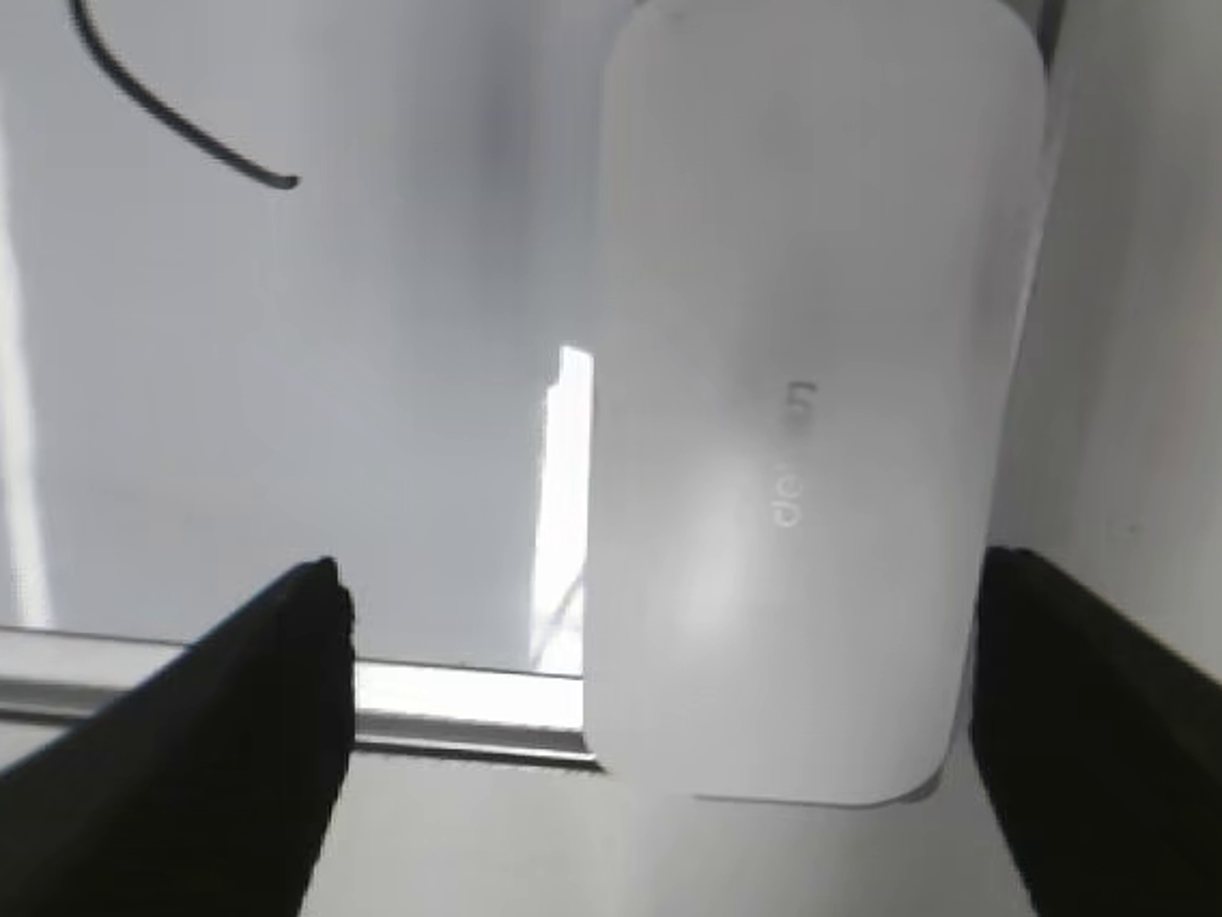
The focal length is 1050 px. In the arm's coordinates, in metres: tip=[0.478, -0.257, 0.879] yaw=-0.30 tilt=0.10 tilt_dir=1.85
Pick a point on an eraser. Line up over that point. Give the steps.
Eraser: pixel (807, 382)
Spot straight below the gripper: (671, 456)
Offset right in the image ≈ 0.021 m
Offset up in the image ≈ 0.013 m
Image right, in the arm's axes = (cos(yaw), sin(yaw)) = (cos(-0.30), sin(-0.30)) = (0.955, -0.296)
Image up, in the arm's axes = (-sin(yaw), cos(yaw)) = (0.296, 0.955)
Move = offset right × image right + offset up × image up = 0.021 × (0.955, -0.296) + 0.013 × (0.296, 0.955) = (0.024, 0.006) m
Goal = tip + move = (0.478, -0.257) + (0.024, 0.006) = (0.502, -0.251) m
Length of the move = √(0.024² + 0.006²) = 0.025 m
Already lined up (within 0.02 m)? 0.025 ≥ 0.02, so no
